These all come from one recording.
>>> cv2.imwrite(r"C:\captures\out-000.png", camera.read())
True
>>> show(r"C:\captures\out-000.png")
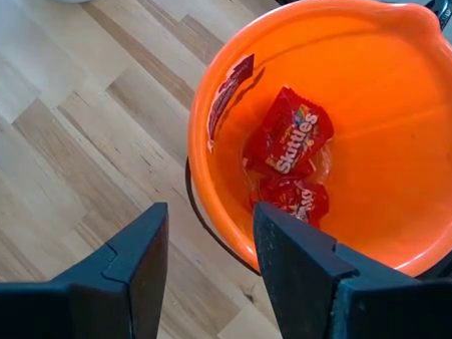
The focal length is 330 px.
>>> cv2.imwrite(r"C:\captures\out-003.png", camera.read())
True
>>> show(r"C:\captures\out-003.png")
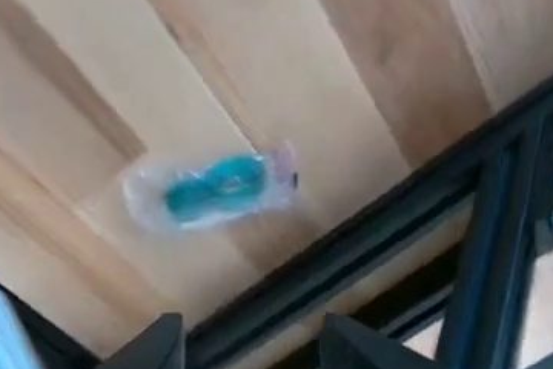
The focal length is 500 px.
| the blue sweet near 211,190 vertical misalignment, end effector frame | up by 2 mm |
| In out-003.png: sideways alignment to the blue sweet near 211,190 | left by 12 mm |
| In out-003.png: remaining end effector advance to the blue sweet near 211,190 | 118 mm |
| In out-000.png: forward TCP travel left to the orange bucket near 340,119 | 183 mm |
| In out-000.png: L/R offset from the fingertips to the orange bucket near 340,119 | right by 125 mm |
